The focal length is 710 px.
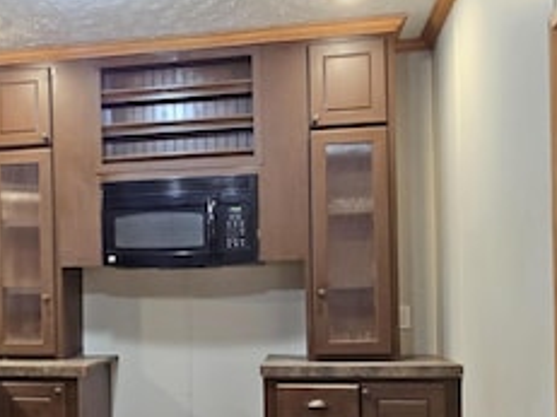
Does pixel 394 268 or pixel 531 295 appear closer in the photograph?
pixel 531 295

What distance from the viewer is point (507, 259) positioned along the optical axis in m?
2.29

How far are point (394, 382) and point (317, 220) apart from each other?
0.80m

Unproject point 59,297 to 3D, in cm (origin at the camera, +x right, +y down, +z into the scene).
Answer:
(-109, 44, 339)

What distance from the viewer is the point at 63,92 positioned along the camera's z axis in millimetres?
3486

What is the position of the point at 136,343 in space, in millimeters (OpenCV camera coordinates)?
(-761, 721, 3696)

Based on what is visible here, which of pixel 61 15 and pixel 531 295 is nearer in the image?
pixel 531 295

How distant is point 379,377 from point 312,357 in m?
0.35

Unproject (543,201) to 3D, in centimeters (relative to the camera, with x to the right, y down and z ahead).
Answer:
(64, -1, 192)

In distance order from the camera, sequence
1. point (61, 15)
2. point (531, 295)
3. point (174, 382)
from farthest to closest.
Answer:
point (174, 382), point (61, 15), point (531, 295)

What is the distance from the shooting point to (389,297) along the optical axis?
3312 millimetres

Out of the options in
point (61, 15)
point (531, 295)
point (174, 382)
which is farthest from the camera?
point (174, 382)

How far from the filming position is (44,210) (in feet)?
11.2

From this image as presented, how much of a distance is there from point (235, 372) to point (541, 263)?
2.05 metres

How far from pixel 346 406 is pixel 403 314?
703 millimetres

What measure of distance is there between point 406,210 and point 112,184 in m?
1.45

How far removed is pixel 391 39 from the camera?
3480 mm

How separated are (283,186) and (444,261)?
81 cm

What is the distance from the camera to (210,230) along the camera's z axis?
3.36 m

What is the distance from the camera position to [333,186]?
11.2 ft

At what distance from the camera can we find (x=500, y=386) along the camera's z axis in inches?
92.6

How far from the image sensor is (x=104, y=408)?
3538 mm
